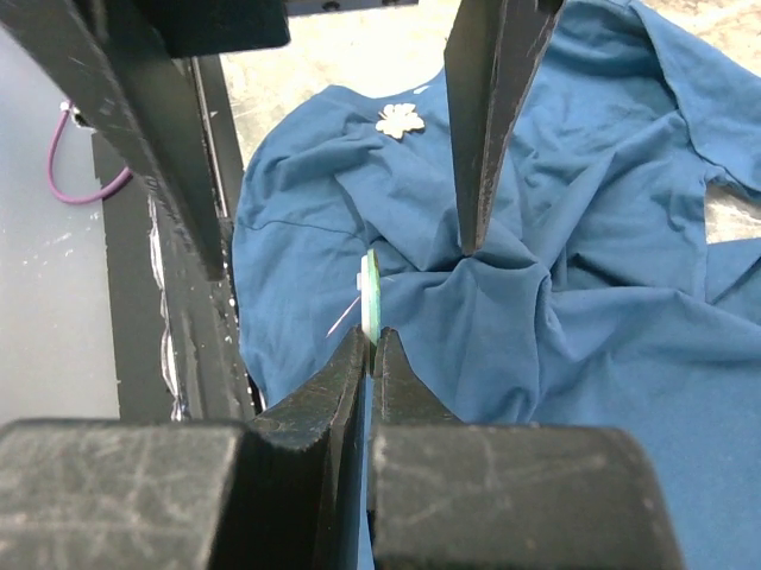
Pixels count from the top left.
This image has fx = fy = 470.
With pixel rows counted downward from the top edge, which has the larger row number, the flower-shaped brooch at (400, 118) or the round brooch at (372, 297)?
the round brooch
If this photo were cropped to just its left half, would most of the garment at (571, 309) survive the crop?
no
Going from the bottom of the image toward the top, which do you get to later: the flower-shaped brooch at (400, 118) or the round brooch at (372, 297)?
the flower-shaped brooch
